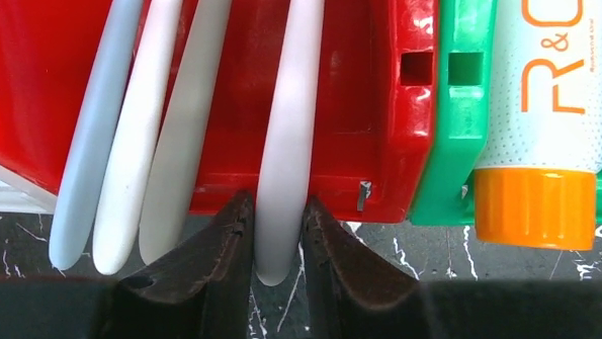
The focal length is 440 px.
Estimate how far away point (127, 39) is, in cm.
14.0
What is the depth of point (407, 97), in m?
0.094
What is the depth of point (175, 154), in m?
0.138
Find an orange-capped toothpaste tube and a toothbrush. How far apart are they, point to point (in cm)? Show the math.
Orange-capped toothpaste tube: pixel (540, 160), depth: about 10.1 cm
Toothbrush: pixel (105, 84), depth: about 13.7 cm
Gap in the image plane: about 11.8 cm
Depth gap = 13.7 - 10.1 = 3.6 cm
Straight-line distance = sqrt(gap in the image plane^2 + depth gap^2) = sqrt(11.8^2 + 3.6^2) = 12.3 cm
